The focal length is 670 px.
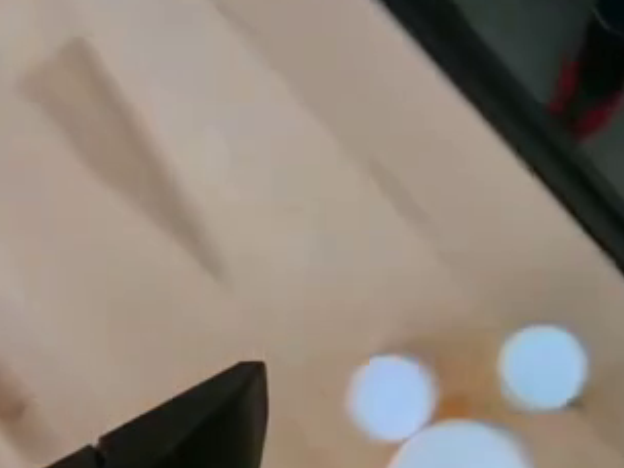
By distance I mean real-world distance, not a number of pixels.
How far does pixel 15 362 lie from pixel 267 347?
0.327 ft

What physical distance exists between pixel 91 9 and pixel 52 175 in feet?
0.229

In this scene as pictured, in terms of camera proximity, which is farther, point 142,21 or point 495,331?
point 142,21

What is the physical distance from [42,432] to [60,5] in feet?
0.565

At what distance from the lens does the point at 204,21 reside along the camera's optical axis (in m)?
0.288

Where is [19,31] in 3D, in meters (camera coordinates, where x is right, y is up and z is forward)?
(-0.116, 0.081, 0.293)

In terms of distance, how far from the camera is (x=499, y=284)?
26.6cm

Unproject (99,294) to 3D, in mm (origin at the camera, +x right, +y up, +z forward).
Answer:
(-84, -25, 279)

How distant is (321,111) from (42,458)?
178mm

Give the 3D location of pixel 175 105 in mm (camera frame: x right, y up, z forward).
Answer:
(-54, 52, 285)

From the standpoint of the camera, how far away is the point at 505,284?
26.6 centimetres

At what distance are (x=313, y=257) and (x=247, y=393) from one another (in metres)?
0.180

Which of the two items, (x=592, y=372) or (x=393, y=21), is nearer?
(x=592, y=372)

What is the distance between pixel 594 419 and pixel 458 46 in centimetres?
16.6

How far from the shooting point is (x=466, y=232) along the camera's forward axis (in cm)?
26.9

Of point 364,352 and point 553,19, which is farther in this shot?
point 553,19

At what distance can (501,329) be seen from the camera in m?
0.264

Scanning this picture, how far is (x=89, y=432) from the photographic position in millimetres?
273

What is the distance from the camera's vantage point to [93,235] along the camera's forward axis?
0.282m

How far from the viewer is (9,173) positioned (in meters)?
0.287

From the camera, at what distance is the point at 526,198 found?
269 mm
